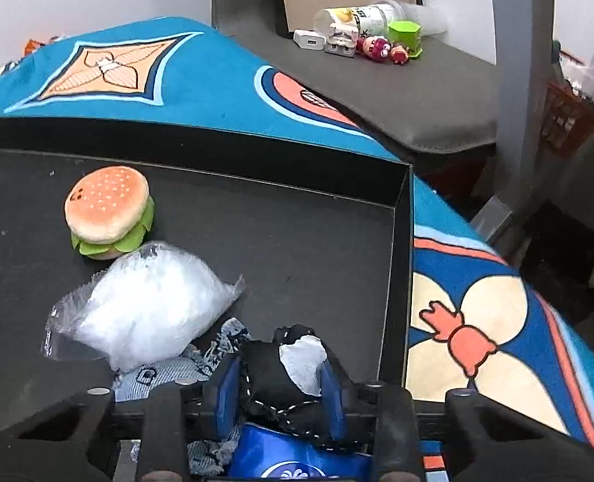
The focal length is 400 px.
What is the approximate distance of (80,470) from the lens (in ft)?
0.17

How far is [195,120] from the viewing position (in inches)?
12.66

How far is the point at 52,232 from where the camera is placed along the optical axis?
0.724 feet

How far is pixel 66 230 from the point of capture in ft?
0.73

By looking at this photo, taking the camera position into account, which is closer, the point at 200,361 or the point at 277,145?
the point at 200,361

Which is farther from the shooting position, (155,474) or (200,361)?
(200,361)

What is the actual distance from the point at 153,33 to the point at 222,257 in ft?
1.36

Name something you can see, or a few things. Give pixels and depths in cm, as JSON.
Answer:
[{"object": "blue packet", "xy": [291, 464], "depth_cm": 11.9}, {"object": "tray", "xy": [297, 247], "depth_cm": 22.2}, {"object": "blue patterned blanket", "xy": [119, 66], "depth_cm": 39.8}, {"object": "burger plush", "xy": [110, 219], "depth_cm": 19.0}]

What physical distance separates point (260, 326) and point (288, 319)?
1.4 cm

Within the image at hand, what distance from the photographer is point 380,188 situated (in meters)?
0.24

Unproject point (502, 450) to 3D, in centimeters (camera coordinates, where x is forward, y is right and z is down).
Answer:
(5.9, 3.7, 3.7)

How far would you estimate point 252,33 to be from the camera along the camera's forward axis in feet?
1.95

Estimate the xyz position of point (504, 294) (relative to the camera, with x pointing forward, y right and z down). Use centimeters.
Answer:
(21.2, 12.1, 2.9)

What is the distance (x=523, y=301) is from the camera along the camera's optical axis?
0.690 ft

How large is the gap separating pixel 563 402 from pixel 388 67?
49.7 centimetres

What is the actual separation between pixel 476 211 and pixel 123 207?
0.53 metres

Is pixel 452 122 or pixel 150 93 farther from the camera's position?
pixel 452 122

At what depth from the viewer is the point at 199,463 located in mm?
126
